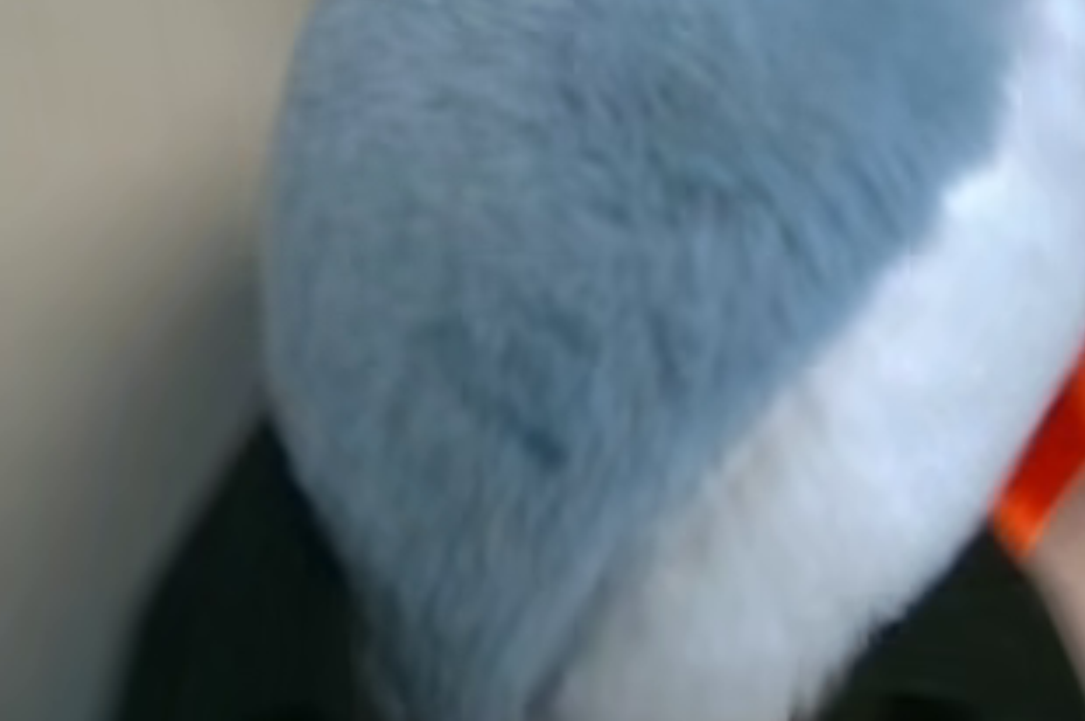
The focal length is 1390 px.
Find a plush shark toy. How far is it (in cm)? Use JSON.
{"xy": [694, 274], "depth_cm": 8.4}
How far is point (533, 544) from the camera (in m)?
0.09
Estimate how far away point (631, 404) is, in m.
0.08
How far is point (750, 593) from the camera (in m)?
0.08
